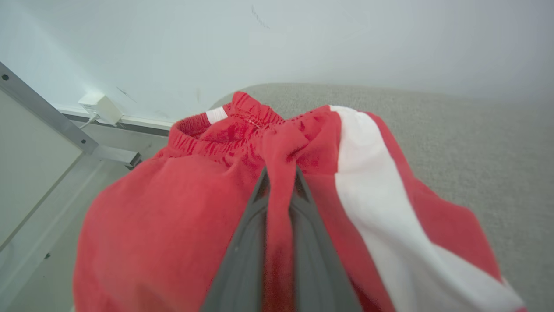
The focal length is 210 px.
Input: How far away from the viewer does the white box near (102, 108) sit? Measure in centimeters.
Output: 62cm
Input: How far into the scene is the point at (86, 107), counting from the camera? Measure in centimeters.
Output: 65cm
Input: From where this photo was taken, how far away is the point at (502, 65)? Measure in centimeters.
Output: 27cm
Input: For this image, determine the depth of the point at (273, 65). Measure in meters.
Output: 0.37m
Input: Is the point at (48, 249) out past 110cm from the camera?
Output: nope
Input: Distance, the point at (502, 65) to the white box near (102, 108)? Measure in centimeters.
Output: 89cm
